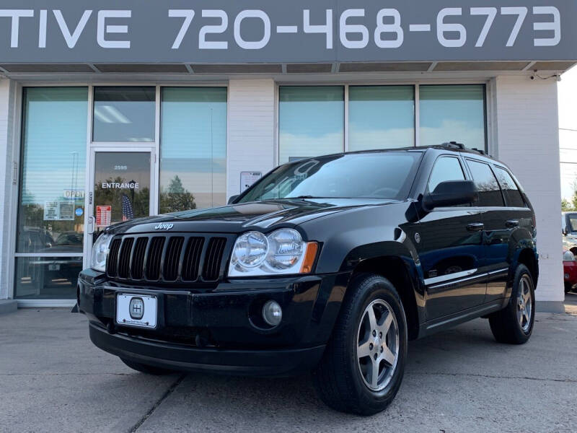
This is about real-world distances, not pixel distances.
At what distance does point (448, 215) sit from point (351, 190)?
74 cm

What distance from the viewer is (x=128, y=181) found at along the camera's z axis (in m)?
7.75

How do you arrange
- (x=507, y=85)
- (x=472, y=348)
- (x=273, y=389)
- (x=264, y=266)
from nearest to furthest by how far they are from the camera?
(x=264, y=266)
(x=273, y=389)
(x=472, y=348)
(x=507, y=85)

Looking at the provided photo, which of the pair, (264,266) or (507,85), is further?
(507,85)

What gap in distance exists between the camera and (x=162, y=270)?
2.65 m

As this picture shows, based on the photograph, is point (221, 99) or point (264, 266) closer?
point (264, 266)

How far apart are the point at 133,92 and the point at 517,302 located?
645cm

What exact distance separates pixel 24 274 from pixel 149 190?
2.40 m

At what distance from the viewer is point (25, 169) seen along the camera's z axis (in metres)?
7.86

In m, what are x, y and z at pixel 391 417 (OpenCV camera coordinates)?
(0.58, 1.14, 2.76)

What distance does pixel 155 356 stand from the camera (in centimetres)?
259

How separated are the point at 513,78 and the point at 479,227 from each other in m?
4.54

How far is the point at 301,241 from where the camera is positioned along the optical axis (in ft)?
8.14

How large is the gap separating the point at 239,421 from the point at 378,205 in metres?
1.50

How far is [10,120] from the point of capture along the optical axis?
7.60m

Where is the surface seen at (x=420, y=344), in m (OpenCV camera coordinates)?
(1.30, 1.26, 4.76)

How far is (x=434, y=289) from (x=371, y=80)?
525 centimetres

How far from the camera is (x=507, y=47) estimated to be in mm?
6684

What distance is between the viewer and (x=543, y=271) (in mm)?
7176

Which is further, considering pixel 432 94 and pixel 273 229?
pixel 432 94

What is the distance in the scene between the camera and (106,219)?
25.2 feet

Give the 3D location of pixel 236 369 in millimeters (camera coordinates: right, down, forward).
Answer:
(-255, 754, 2393)

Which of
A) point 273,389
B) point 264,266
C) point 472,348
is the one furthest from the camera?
point 472,348
